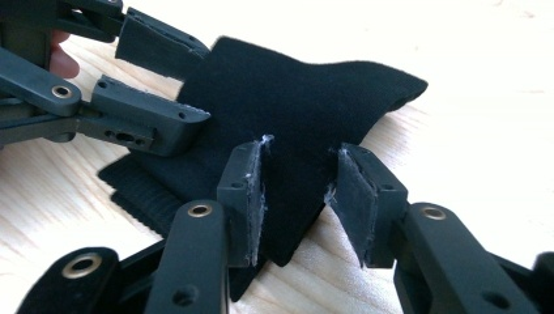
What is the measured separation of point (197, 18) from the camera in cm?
20.2

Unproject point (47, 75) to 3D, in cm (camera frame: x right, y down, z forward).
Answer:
(-7.2, -2.6, 8.9)

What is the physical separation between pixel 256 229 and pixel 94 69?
0.170 m

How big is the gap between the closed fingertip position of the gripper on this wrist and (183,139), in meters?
0.049

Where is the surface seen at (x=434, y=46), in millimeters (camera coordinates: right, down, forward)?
(94, -65, 167)

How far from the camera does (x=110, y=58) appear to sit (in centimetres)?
18.8

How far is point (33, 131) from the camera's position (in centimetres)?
8.8

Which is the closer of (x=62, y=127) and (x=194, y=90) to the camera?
(x=62, y=127)

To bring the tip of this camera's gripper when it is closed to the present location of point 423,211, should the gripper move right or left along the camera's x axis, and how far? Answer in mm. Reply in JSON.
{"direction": "right", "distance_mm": 27}

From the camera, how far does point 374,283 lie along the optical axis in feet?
0.353

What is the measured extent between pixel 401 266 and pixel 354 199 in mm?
21

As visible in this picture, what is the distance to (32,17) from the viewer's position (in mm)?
114

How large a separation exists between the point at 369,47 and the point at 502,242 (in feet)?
0.399

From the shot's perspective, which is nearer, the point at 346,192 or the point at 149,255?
the point at 149,255

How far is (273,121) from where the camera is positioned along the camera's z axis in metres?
0.109

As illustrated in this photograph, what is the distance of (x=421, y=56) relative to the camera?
0.164 metres

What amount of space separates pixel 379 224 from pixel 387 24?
156 millimetres

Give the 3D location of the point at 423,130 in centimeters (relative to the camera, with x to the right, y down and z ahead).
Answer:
(7.3, -1.3, 13.9)

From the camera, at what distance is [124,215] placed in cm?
13.1

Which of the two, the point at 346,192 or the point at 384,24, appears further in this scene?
the point at 384,24

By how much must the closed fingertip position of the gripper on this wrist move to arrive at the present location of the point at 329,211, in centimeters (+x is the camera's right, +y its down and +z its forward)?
(1.4, 1.7, 1.1)

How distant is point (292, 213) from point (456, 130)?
0.320ft

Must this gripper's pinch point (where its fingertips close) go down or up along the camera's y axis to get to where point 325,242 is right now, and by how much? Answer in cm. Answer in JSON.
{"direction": "down", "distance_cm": 2.9}

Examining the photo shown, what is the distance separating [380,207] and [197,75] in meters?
0.099

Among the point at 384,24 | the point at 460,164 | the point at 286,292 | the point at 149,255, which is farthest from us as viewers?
the point at 384,24

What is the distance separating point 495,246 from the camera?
11.0cm

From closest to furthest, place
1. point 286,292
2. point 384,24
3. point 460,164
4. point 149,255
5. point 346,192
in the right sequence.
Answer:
point 149,255
point 346,192
point 286,292
point 460,164
point 384,24
